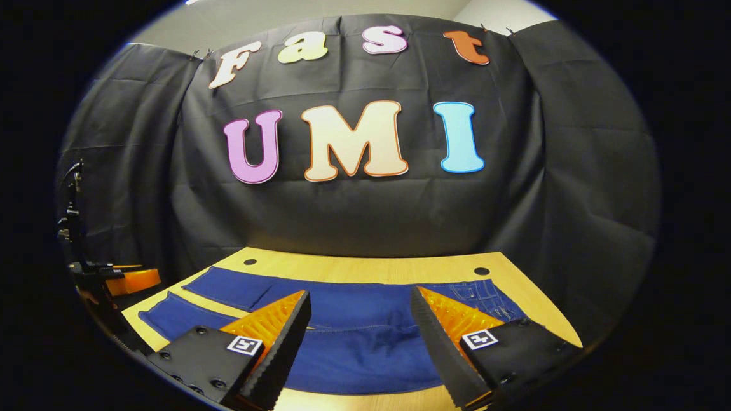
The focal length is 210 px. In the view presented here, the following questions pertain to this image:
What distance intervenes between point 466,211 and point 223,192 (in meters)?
1.06

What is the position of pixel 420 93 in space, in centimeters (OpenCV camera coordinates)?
(22.0, -49.8, 66.7)

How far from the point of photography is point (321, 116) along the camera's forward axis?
69.2 cm

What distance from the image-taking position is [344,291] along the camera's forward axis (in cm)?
50.1

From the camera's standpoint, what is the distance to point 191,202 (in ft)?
2.64

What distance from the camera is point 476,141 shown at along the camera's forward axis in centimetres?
68.3

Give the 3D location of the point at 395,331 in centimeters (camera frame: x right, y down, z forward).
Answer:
(6.3, 28.8, 33.3)

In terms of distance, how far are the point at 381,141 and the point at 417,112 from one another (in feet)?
0.65

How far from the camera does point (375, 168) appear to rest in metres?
0.72

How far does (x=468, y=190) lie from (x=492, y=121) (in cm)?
36.2

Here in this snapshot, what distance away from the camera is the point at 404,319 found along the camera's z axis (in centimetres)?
37.2

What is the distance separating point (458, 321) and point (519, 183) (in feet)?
2.82

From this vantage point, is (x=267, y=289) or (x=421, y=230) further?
(x=421, y=230)

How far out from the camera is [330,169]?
0.73 m

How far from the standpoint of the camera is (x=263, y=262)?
68.8 cm

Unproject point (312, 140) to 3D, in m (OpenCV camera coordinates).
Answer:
(-0.199, -0.277, 0.715)

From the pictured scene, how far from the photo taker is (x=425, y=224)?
2.480ft

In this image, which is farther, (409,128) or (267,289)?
(409,128)

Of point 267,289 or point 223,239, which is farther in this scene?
point 223,239

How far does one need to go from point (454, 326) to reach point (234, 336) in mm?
116

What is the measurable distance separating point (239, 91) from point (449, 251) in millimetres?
1271
